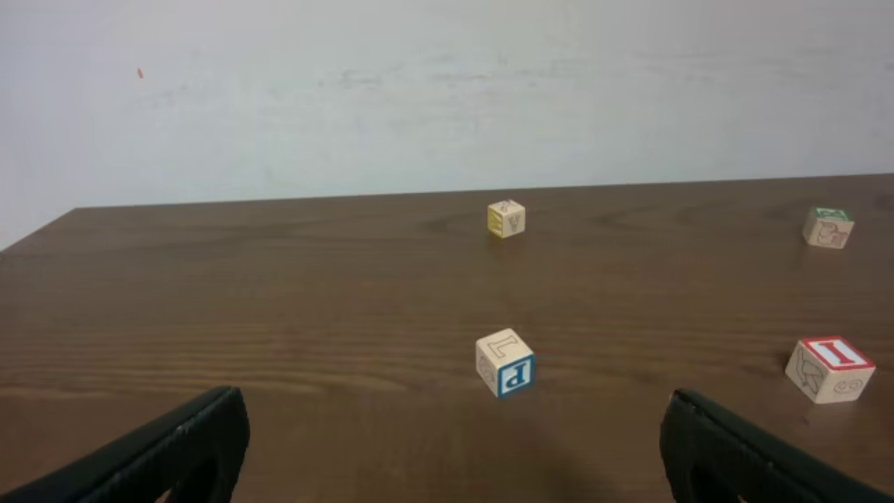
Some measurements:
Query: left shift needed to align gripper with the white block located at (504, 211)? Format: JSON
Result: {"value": false}
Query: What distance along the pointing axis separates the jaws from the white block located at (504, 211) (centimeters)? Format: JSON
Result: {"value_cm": 39.2}
